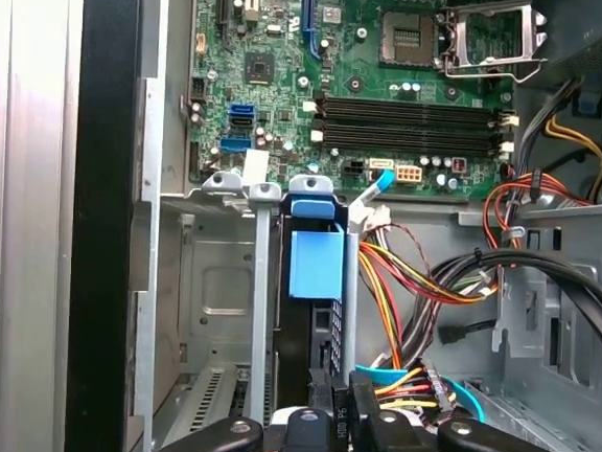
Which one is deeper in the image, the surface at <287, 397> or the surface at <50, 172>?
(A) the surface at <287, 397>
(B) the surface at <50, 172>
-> (B)
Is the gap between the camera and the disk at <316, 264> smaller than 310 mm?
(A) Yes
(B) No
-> (A)
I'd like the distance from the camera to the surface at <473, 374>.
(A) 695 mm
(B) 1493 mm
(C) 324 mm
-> (C)
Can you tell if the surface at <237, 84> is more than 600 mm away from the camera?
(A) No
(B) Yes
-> (A)
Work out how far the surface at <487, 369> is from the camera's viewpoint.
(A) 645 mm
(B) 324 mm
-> (B)
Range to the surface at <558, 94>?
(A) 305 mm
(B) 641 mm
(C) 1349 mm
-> (A)
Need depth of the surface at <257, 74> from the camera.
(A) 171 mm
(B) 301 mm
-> (B)
